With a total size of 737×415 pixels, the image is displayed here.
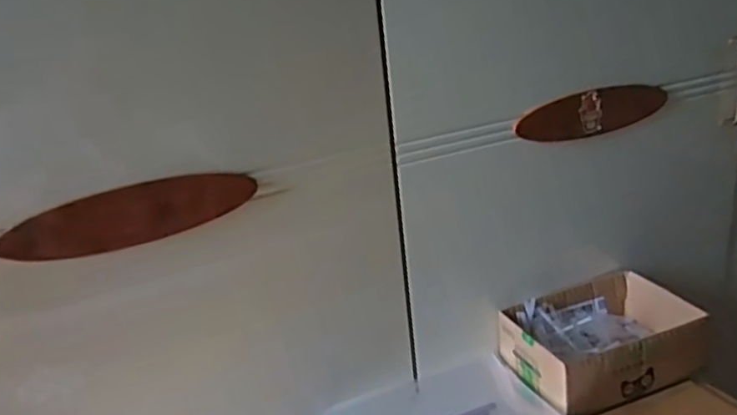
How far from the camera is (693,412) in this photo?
0.631 m

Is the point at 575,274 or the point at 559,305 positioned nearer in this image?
the point at 559,305

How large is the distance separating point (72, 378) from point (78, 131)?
0.834 ft

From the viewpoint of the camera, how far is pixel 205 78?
2.506 feet

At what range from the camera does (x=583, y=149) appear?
80.7 cm

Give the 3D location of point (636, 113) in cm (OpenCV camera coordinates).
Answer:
(29.1, -10.2, 69.2)

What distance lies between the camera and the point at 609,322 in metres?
0.748

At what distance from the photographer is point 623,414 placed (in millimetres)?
638

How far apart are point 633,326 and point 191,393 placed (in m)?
0.495

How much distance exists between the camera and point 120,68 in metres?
0.739

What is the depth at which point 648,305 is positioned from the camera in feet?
2.434

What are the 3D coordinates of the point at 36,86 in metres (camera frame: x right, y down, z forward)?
(-0.336, -0.123, 0.681)

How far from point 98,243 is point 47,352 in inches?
6.47

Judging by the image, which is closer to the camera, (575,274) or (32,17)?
(32,17)

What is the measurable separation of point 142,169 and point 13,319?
20.4cm

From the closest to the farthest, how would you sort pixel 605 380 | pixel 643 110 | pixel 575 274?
pixel 605 380
pixel 643 110
pixel 575 274

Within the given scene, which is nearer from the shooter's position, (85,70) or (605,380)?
(605,380)

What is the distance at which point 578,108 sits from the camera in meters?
0.674

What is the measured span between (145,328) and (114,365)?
0.043 m

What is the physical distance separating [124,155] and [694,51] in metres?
0.653

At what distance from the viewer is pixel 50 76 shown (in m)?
0.689

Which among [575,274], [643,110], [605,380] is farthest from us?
[575,274]

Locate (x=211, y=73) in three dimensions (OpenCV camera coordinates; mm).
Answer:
(-180, -154, 762)
